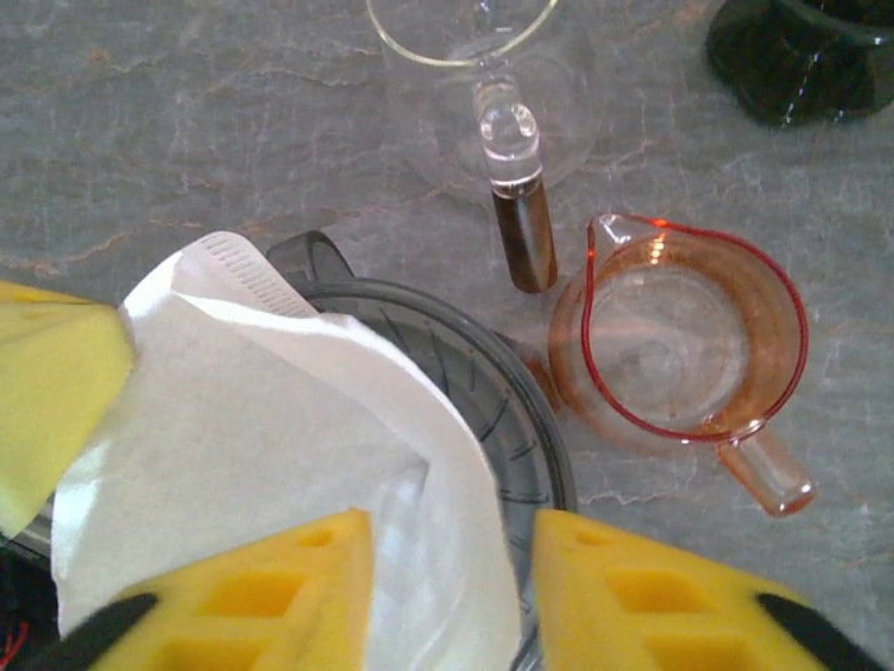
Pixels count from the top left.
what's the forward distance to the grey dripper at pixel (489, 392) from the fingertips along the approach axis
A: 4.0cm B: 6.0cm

A

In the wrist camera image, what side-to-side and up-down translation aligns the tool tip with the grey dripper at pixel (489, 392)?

right: 0.8cm, up: 0.4cm

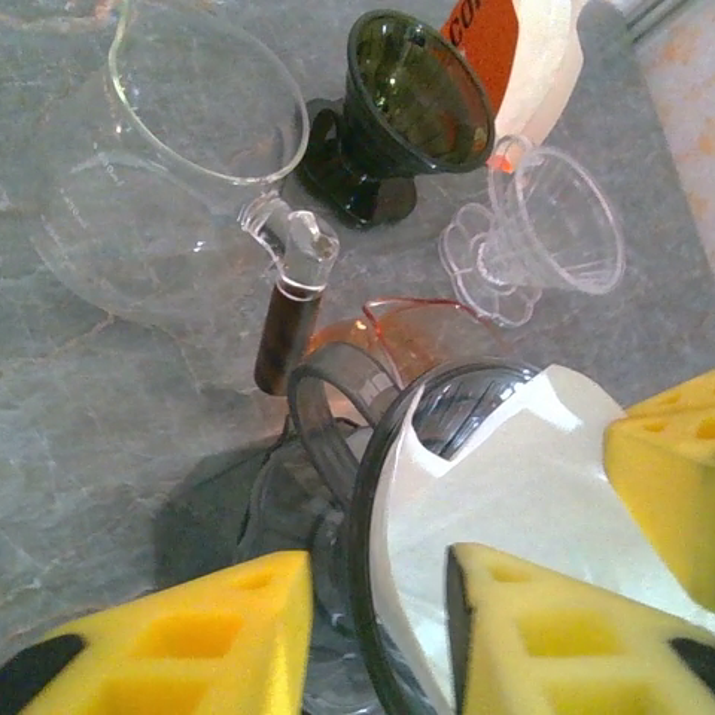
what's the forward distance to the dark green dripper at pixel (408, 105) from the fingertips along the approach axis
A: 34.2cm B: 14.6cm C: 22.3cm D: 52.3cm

A

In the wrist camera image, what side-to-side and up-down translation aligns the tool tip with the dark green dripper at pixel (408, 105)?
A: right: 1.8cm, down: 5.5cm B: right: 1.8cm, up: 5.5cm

B

